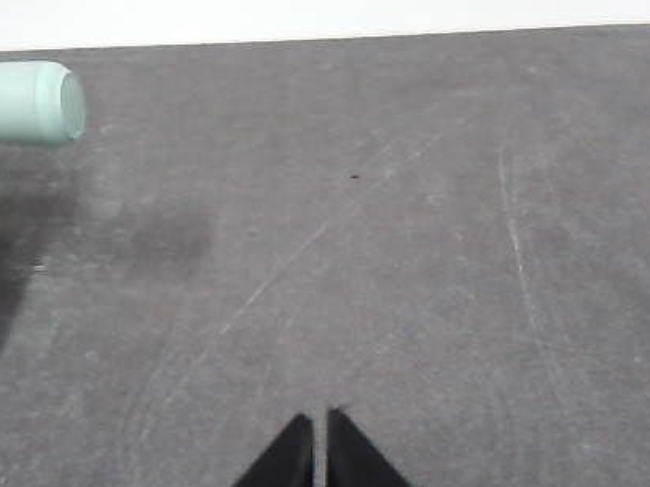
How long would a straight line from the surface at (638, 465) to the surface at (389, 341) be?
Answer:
About 10.9 centimetres.
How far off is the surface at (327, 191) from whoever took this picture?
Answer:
About 43.8 centimetres.
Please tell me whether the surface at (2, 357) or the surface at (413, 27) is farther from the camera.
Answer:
The surface at (413, 27).
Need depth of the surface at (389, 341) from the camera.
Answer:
About 31.9 centimetres.
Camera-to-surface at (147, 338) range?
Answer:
About 32.2 centimetres.
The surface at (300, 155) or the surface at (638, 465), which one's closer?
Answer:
The surface at (638, 465).
